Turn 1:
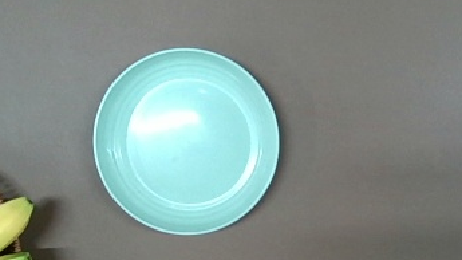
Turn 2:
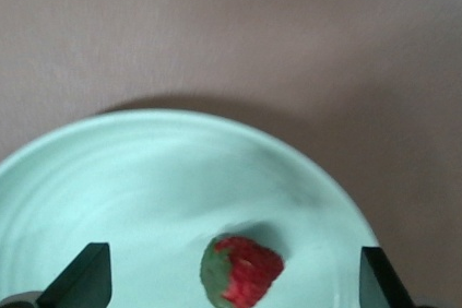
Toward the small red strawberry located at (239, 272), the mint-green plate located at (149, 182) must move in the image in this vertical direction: down.
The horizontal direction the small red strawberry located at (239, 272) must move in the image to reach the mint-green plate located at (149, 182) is left.
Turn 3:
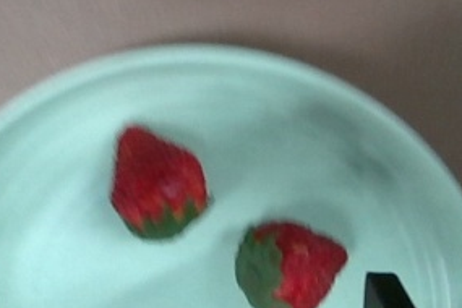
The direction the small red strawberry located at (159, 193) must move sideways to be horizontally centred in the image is right.
